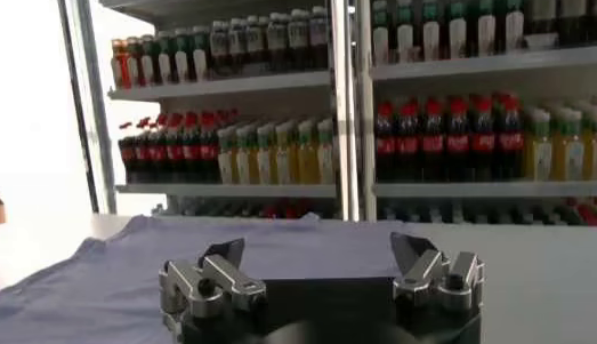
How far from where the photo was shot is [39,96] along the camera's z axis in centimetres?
204.4

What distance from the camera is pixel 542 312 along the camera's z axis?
311 millimetres

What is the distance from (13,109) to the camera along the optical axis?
2.082 meters

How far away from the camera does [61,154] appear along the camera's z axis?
6.934 ft

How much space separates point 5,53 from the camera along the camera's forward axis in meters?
2.008
